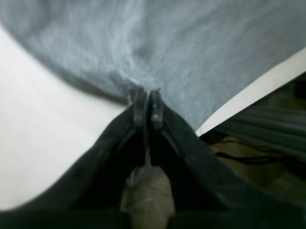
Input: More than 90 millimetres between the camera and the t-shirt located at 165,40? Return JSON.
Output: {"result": true}
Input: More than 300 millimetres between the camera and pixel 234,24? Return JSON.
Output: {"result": false}
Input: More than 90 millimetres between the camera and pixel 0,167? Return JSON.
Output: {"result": true}
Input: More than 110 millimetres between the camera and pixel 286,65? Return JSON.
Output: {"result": true}
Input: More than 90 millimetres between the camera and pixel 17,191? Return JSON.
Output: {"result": true}
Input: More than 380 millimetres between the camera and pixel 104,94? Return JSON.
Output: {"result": false}
